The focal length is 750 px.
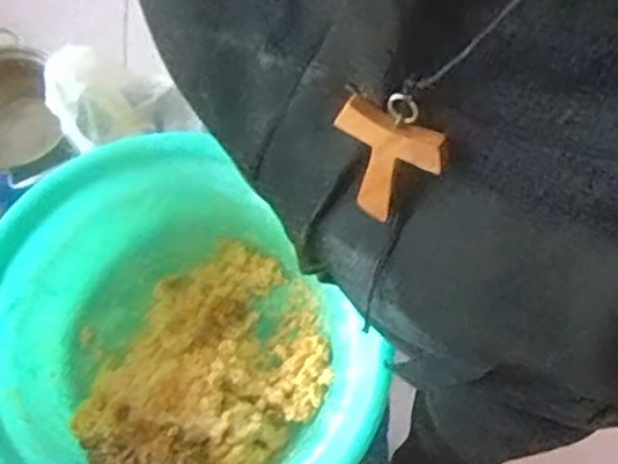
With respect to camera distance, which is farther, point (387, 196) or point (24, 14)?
point (24, 14)

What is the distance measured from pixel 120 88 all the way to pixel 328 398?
0.45 meters

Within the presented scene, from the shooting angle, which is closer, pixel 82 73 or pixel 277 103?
pixel 277 103

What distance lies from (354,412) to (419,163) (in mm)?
584

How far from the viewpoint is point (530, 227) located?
20.0 cm

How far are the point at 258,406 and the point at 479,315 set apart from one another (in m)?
0.67

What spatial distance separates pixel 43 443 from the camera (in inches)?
31.17

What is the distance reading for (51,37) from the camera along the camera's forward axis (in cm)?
108.4

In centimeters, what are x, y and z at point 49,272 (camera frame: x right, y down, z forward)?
(-27.9, 4.5, 82.3)

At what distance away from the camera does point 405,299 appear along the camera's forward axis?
0.24 metres

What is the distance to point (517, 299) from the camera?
214 millimetres

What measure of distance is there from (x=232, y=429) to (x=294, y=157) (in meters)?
0.65

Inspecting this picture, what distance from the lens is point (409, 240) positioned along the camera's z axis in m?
0.23

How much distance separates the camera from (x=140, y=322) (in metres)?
0.94

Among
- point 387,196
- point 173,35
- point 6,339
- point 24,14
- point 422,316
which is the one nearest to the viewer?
point 387,196

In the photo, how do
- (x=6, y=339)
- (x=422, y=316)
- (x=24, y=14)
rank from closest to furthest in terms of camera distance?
(x=422, y=316)
(x=6, y=339)
(x=24, y=14)

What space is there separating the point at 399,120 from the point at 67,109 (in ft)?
2.52

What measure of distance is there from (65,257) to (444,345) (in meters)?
0.67

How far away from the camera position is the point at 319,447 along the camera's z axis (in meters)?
0.79

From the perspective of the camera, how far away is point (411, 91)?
19.2cm

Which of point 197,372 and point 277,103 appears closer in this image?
point 277,103

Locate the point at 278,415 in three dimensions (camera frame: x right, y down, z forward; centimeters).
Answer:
(-3.6, 21.7, 87.0)

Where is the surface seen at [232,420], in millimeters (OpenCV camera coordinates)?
(-88, 215, 844)
